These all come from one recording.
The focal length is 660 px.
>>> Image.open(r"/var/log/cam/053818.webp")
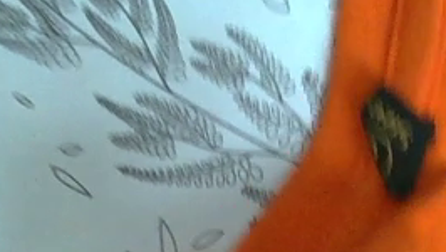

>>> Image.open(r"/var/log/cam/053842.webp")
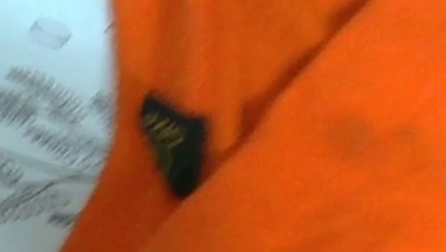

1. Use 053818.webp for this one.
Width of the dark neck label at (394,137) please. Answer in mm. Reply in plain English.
Just about 12 mm.
